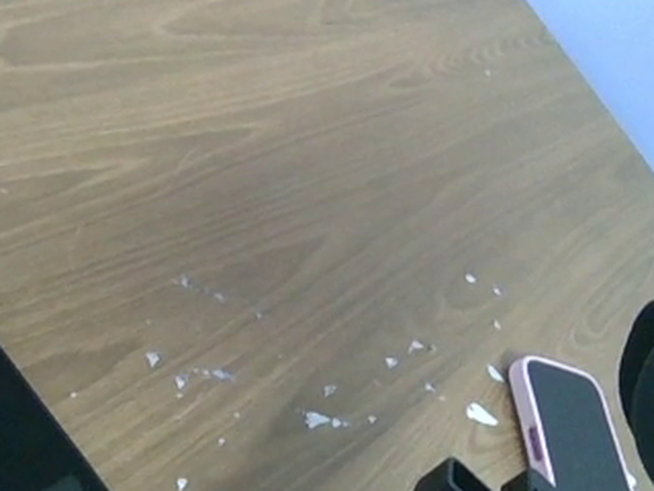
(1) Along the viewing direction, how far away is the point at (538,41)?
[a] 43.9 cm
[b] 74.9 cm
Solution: b
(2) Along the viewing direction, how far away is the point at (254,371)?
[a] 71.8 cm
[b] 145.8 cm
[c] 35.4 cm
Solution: c
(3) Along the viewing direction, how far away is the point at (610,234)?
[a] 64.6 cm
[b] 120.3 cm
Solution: a
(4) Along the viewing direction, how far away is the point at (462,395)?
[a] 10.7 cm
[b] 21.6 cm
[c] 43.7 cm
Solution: c
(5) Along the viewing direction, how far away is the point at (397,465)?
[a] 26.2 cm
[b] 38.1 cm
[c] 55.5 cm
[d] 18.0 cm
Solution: b
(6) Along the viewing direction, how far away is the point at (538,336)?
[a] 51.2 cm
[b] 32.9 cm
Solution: a
